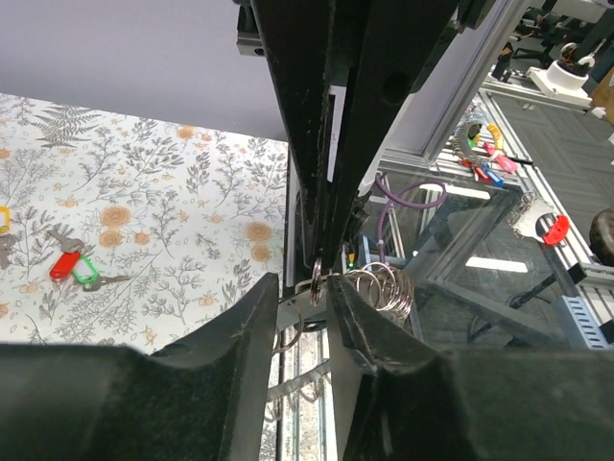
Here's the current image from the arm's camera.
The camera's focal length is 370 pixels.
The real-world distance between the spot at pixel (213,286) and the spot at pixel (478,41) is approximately 58.9cm.
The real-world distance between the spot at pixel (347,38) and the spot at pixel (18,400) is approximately 9.6cm.
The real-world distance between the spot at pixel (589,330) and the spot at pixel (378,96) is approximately 66.3cm.
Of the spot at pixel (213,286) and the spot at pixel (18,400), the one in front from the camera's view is the spot at pixel (18,400).
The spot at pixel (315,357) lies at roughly 45.5cm from the camera.
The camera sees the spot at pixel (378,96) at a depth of 10.3cm.
